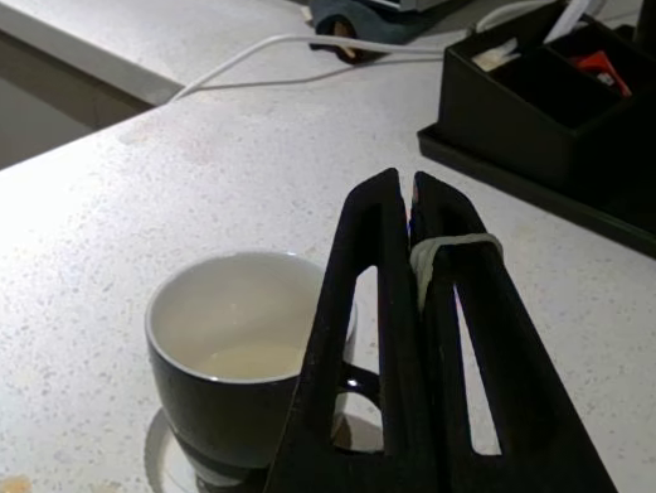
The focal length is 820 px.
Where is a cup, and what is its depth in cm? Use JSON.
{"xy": [231, 310], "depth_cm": 38.9}
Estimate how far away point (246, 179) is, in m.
0.631
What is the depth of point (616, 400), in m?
0.451
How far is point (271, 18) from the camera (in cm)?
90.3
